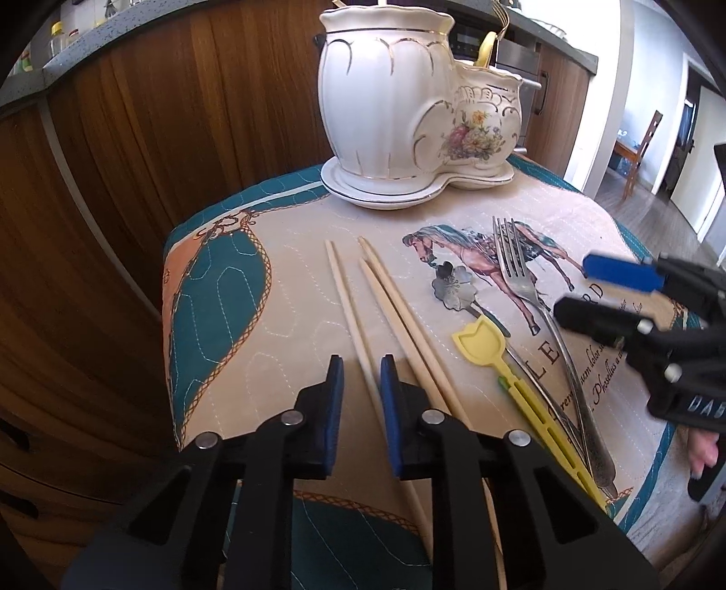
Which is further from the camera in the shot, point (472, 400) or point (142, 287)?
point (142, 287)

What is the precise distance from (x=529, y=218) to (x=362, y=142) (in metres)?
0.157

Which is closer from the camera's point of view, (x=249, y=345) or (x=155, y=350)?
(x=249, y=345)

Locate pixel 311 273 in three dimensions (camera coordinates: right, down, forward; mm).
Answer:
(-29, -15, 166)

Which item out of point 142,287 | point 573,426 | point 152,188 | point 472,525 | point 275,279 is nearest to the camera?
point 472,525

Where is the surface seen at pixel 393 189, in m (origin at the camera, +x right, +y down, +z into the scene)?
(0.023, -0.076, 0.183)

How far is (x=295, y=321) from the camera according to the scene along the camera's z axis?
0.145 metres

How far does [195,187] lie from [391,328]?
41.5cm

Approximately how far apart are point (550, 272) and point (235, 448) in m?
0.208

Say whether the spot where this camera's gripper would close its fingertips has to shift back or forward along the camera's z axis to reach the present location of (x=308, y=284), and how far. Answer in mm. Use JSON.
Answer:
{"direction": "forward", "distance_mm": 30}

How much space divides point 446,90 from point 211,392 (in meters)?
0.211

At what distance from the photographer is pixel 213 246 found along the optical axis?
18.0 centimetres

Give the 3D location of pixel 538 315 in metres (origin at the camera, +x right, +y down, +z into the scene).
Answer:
(0.108, 0.010, 0.144)

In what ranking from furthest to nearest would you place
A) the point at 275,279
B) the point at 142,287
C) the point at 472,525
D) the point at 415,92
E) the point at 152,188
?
the point at 142,287
the point at 152,188
the point at 275,279
the point at 415,92
the point at 472,525

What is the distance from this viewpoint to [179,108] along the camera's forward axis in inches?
10.59

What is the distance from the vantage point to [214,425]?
107 mm

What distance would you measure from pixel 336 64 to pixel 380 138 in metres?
0.055

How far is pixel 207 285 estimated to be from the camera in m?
0.159

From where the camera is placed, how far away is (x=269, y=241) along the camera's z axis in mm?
182

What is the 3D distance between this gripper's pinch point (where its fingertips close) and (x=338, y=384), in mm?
31

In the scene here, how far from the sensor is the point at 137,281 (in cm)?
41.5

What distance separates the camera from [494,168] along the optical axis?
0.656 feet

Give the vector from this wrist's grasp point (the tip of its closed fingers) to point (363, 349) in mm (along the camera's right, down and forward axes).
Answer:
(2, -10, 4)

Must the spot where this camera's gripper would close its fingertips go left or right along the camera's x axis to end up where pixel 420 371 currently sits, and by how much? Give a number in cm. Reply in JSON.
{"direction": "right", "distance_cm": 2.9}

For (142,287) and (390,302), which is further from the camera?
(142,287)

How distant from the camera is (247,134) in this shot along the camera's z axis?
356mm

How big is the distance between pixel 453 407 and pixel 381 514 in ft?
0.186
